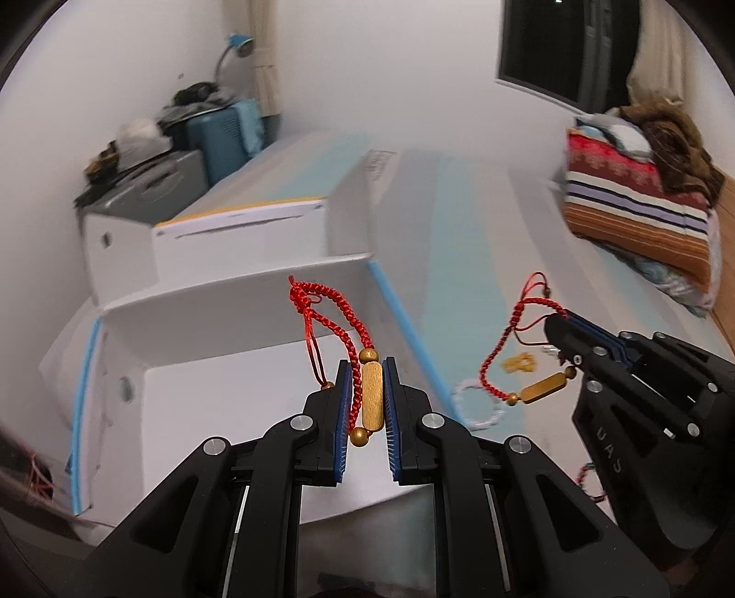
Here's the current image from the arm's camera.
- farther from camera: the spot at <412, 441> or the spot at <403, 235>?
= spot at <403, 235>
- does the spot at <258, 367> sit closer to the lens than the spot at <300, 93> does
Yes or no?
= yes
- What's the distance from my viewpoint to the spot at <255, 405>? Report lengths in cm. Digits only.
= 29.6
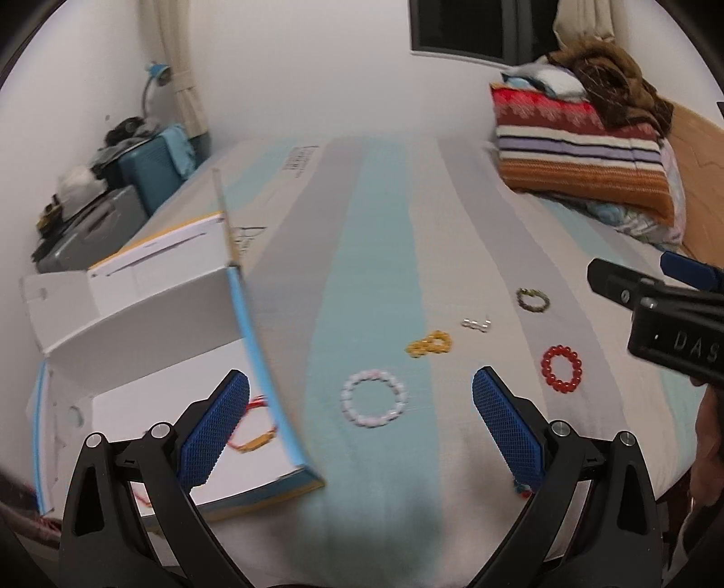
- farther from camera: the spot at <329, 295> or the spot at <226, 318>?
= spot at <329, 295>
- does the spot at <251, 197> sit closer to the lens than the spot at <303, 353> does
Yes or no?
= no
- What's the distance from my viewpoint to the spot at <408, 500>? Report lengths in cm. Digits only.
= 21.6
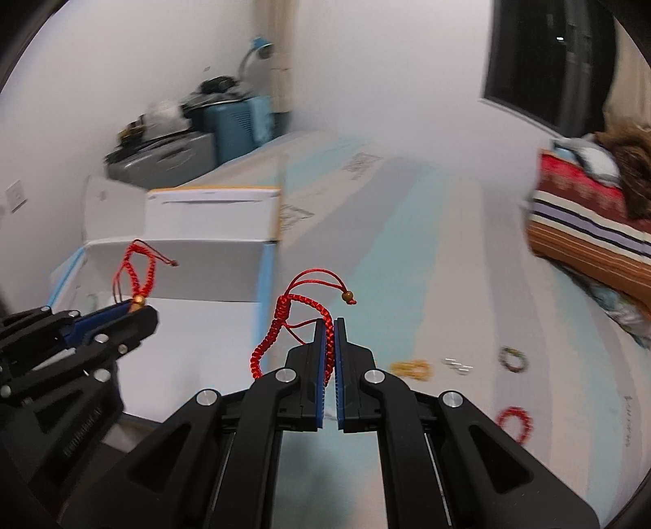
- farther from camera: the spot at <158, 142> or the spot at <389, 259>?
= spot at <158, 142>
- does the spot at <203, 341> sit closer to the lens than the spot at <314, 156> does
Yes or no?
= yes
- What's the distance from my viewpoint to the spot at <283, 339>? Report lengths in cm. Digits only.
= 34.2
